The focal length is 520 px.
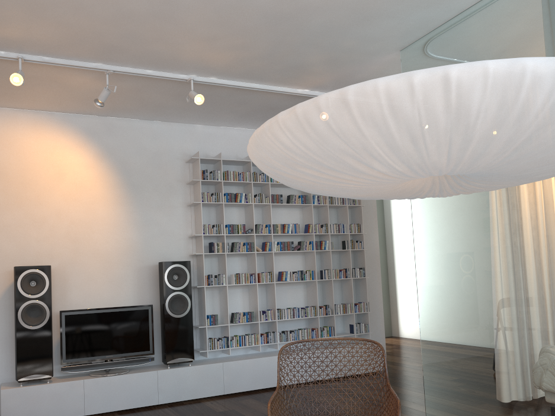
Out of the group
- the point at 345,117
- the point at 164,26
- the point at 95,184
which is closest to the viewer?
the point at 345,117

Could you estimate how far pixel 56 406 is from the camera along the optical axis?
14.1 ft

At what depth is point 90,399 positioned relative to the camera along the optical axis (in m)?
4.42

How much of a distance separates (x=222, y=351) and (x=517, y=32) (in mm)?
3888

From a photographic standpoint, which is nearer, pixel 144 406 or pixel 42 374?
pixel 42 374

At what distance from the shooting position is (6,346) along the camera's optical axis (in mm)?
4501

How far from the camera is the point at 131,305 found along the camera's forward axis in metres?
5.03

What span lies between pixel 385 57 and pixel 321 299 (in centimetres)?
290

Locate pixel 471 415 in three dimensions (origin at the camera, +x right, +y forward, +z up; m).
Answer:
(1.25, 3.33, -1.34)

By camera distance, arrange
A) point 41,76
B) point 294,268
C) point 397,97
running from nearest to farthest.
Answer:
point 397,97 < point 41,76 < point 294,268

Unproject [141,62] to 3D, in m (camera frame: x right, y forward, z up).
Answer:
(-1.02, 4.00, 1.09)

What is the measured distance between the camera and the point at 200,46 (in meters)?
3.79

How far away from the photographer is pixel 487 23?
333cm

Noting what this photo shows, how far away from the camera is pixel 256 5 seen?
3287 mm

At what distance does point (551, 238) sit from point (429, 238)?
94cm

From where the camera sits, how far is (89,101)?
475 cm

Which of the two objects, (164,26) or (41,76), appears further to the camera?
(41,76)

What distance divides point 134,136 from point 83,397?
2526 millimetres

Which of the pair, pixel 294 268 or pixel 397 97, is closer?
pixel 397 97

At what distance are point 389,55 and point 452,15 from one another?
0.66 meters

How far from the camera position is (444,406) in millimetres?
3542

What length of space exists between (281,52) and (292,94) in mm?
816

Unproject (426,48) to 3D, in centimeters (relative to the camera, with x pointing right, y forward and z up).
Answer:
(106, 380, 112)
